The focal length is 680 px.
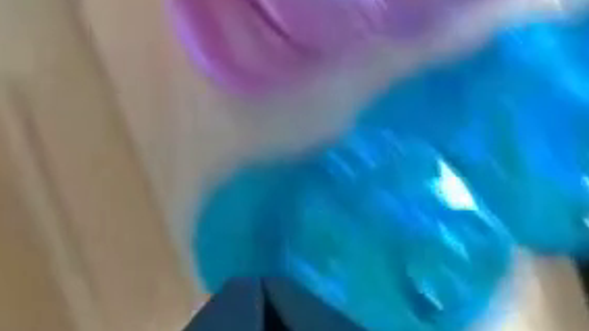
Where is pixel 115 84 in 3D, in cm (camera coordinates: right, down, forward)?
(-6.3, -2.8, 23.1)

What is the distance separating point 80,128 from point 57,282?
63 millimetres

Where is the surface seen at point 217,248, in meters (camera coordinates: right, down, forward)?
(-0.025, 0.027, 0.217)

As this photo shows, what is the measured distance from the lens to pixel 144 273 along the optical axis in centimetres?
27.5

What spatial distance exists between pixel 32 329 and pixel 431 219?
0.168m

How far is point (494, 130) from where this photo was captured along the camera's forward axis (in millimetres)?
197

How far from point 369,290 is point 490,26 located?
16.9 cm

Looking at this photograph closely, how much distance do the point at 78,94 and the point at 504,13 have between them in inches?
7.11

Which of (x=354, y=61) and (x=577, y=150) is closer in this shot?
(x=577, y=150)

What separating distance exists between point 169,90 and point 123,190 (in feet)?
0.188

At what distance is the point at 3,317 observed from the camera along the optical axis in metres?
0.250

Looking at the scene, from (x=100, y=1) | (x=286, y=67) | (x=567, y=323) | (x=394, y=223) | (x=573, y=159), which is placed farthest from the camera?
(x=567, y=323)

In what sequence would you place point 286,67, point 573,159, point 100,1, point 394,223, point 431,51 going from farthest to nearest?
point 431,51
point 286,67
point 100,1
point 573,159
point 394,223

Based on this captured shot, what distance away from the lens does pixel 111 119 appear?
27.2 cm

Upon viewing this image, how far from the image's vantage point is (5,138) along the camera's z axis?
25.5 centimetres

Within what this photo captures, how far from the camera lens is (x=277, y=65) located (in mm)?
249

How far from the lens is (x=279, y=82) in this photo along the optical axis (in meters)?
0.254

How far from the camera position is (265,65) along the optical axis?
0.811ft

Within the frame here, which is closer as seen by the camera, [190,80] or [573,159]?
[573,159]

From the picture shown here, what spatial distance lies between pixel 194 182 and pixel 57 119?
0.069 m

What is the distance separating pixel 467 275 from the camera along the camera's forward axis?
0.172 metres

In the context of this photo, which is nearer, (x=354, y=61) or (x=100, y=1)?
(x=100, y=1)

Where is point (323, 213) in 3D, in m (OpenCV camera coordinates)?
(0.006, 0.012, 0.167)
